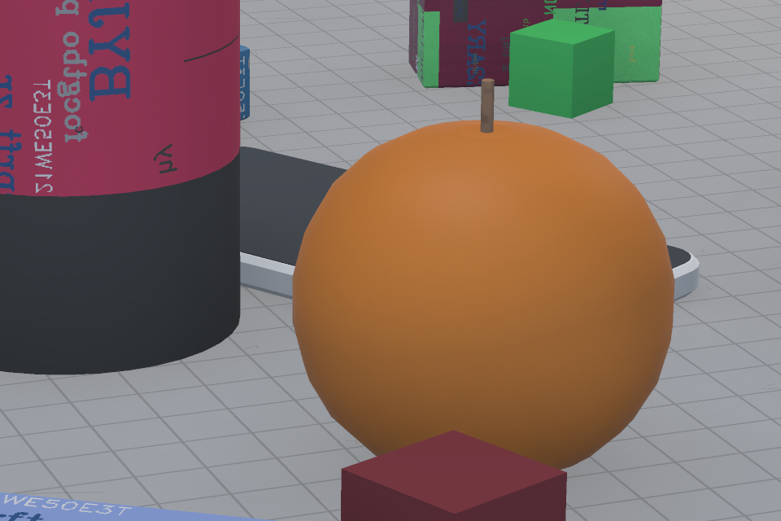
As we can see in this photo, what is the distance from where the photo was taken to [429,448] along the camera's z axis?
1.892 ft

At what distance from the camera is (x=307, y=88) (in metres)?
0.920

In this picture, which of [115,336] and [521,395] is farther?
[115,336]

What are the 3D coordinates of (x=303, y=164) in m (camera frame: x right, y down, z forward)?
(-0.022, -0.024, 0.818)

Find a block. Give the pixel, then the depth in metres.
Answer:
[561,67], 0.890 metres

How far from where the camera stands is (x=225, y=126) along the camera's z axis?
70.1 cm

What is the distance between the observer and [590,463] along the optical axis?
647mm

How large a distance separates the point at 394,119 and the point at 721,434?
0.813 ft

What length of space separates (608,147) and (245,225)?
0.137m

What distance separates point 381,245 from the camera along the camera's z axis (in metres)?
0.606

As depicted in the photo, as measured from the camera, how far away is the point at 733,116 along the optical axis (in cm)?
89.8

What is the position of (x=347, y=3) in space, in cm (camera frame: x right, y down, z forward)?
(-1.3, -8.1, 101.9)

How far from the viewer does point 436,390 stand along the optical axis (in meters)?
0.603

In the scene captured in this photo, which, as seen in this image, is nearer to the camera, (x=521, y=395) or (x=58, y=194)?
(x=521, y=395)

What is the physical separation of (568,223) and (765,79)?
343 mm

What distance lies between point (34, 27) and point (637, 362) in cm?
14.9

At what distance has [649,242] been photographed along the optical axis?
61.9 cm

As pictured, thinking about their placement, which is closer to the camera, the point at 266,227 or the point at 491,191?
the point at 491,191
